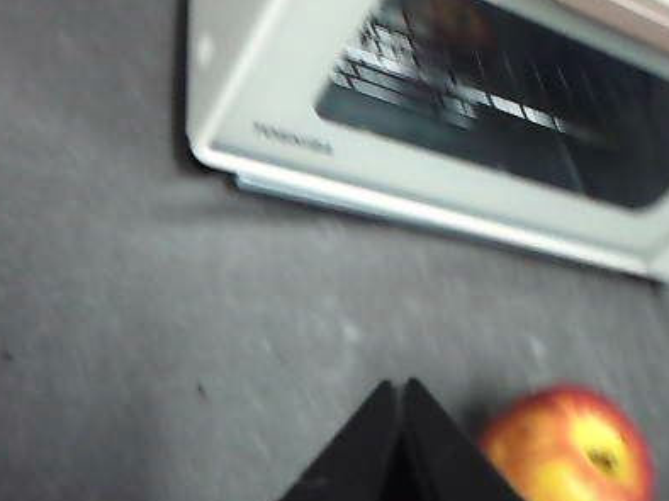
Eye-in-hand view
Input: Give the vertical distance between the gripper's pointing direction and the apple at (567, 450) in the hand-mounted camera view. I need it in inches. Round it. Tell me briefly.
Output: I'd say 5 inches down.
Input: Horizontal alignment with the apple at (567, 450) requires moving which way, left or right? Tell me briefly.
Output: Easy: right.
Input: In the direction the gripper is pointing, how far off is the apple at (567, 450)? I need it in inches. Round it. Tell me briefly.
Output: Around 7 inches to go.
